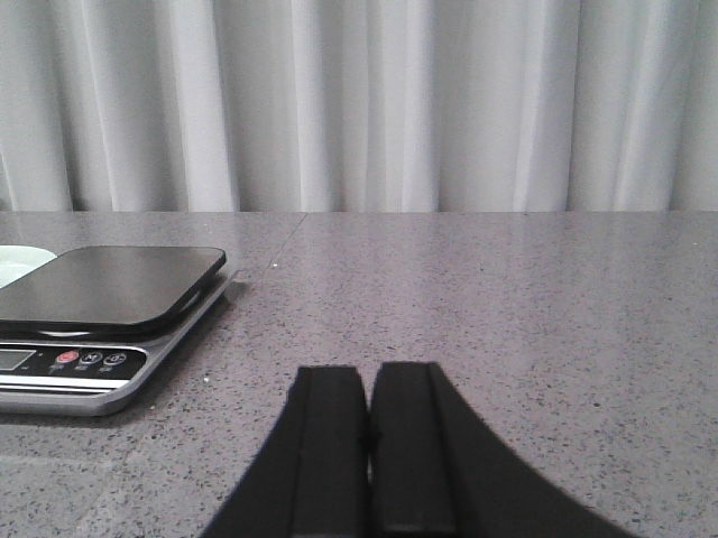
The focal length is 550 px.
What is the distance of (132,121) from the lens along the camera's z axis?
28.50 inches

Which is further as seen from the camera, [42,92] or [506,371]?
[42,92]

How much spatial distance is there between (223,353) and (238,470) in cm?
11.2

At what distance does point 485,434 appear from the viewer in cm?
8.0

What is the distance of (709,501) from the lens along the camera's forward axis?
246 mm

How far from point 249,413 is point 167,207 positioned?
525 mm

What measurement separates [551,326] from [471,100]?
381mm

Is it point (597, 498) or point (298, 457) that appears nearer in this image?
point (298, 457)

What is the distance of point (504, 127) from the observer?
69.7cm

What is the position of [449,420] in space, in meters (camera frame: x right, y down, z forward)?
(0.014, 0.025, 0.083)

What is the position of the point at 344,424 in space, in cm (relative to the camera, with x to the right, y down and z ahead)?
(-0.2, 2.5, 8.4)

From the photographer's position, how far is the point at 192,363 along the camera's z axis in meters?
0.36

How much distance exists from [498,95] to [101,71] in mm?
491

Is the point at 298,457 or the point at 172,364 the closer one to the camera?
the point at 298,457

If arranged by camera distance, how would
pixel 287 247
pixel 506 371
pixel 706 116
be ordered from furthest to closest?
pixel 706 116
pixel 287 247
pixel 506 371

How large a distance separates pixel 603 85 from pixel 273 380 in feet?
1.82

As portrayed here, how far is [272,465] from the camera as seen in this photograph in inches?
2.95

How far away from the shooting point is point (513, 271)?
0.50 m

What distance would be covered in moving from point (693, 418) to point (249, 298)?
31.4cm

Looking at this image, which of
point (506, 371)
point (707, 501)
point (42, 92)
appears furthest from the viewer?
point (42, 92)

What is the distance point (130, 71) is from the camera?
2.313ft

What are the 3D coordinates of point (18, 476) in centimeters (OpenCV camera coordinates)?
(-16.1, 10.5, 26.5)

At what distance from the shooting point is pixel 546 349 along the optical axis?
371 mm
